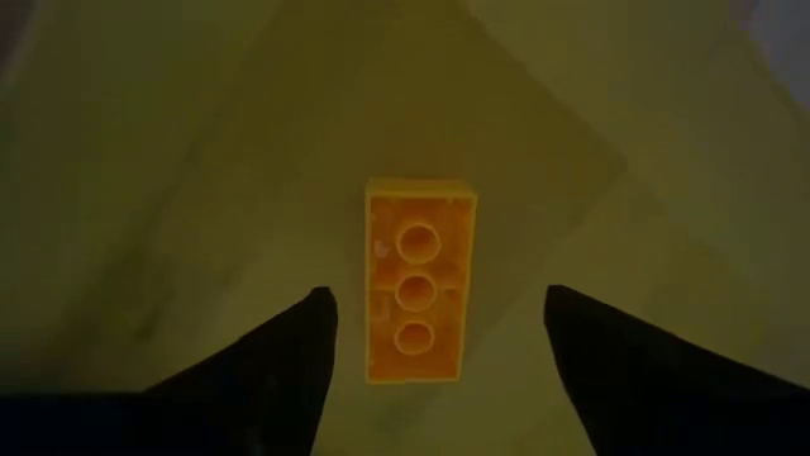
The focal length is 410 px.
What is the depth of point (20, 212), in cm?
12.6
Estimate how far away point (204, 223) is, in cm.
13.6
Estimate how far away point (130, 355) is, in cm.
15.0
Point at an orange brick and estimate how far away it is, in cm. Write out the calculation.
Pixel: (420, 210)
Endpoints: (366, 281), (468, 281)
Size in pixels = 468 - 366 = 102 px
Real size: about 3.0 cm
Distance from the camera = focal length * real size / size in pixels = 410 * 3.0 / 102 = 12.1 cm
